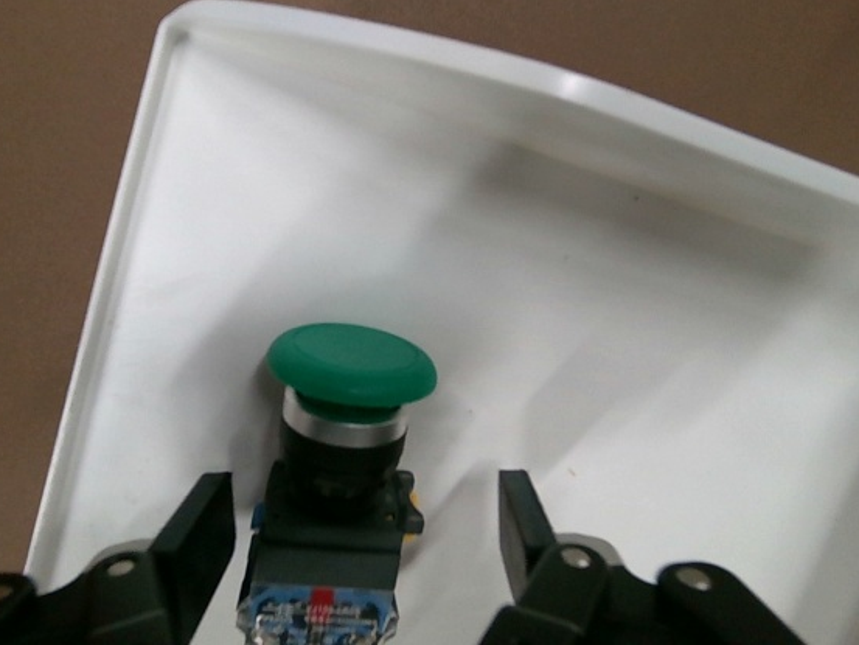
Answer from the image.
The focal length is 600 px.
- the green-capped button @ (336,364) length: 42 millimetres.
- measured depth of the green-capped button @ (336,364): 145 millimetres.
